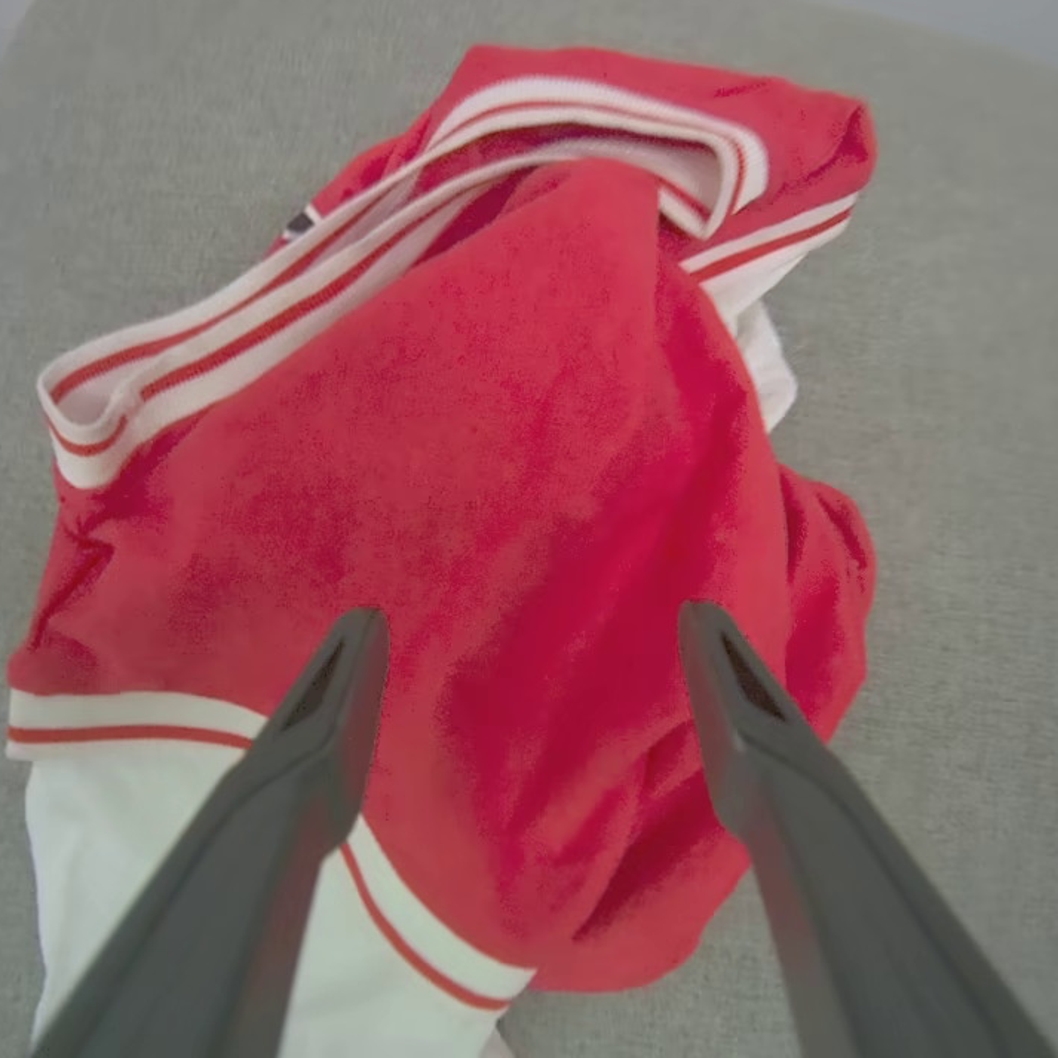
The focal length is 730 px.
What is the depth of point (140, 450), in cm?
17.2
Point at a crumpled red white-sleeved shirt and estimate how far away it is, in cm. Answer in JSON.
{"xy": [490, 404], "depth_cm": 14.9}
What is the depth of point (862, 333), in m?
0.240
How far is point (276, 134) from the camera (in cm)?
25.9
